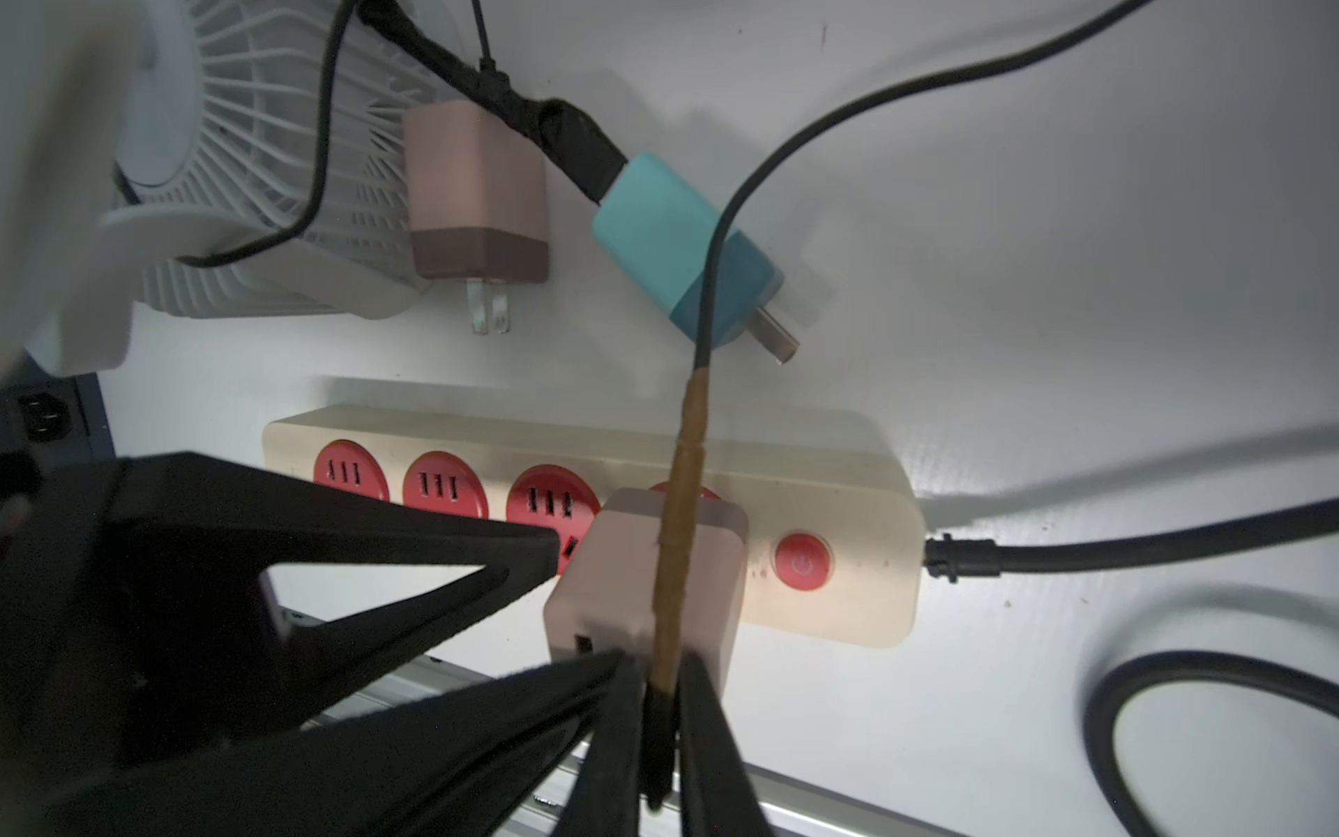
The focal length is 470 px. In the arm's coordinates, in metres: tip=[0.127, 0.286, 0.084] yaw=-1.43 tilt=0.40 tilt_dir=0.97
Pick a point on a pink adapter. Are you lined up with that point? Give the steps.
Pink adapter: at (615, 579)
Where the gripper would land: (661, 680)
Error right in the picture ≈ -0.013 m
Error up in the picture ≈ 0.014 m
Picture right, in the arm's axes = (cos(yaw), sin(yaw)) = (cos(-1.43), sin(-1.43)) = (0.140, -0.990)
Picture up, in the arm's axes = (-sin(yaw), cos(yaw)) = (0.990, 0.140)
Move = error right · picture right + error up · picture up = -0.013 · (0.140, -0.990) + 0.014 · (0.990, 0.140) = (0.012, 0.015) m
Goal = tip + move = (0.127, 0.286) + (0.012, 0.015) = (0.139, 0.301) m
Length of the move = √(0.012² + 0.015²) = 0.019 m
Lined up (within 0.02 m)? 0.019 < 0.02, so yes
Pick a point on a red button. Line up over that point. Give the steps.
Red button: at (802, 562)
Where the gripper would land: (661, 680)
Error right in the picture ≈ 0.027 m
Error up in the picture ≈ 0.002 m
Picture right, in the arm's axes = (cos(yaw), sin(yaw)) = (cos(-1.43), sin(-1.43)) = (0.140, -0.990)
Picture up, in the arm's axes = (-sin(yaw), cos(yaw)) = (0.990, 0.140)
Move = error right · picture right + error up · picture up = 0.027 · (0.140, -0.990) + 0.002 · (0.990, 0.140) = (0.006, -0.026) m
Goal = tip + move = (0.127, 0.286) + (0.006, -0.026) = (0.133, 0.260) m
Length of the move = √(0.006² + (-0.026)²) = 0.027 m
Lined up already (within 0.02 m)? 0.027 ≥ 0.02, so no
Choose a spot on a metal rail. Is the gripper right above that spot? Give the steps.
Metal rail: at (834, 808)
Where the gripper would land: (661, 680)
Error right in the picture ≈ 0.045 m
Error up in the picture ≈ -0.109 m
Picture right, in the arm's axes = (cos(yaw), sin(yaw)) = (cos(-1.43), sin(-1.43)) = (0.140, -0.990)
Picture up, in the arm's axes = (-sin(yaw), cos(yaw)) = (0.990, 0.140)
Move = error right · picture right + error up · picture up = 0.045 · (0.140, -0.990) + (-0.109) · (0.990, 0.140) = (-0.102, -0.060) m
Goal = tip + move = (0.127, 0.286) + (-0.102, -0.060) = (0.025, 0.226) m
Length of the move = √((-0.102)² + (-0.060)²) = 0.118 m
Lined up (within 0.02 m)? 0.118 ≥ 0.02, so no
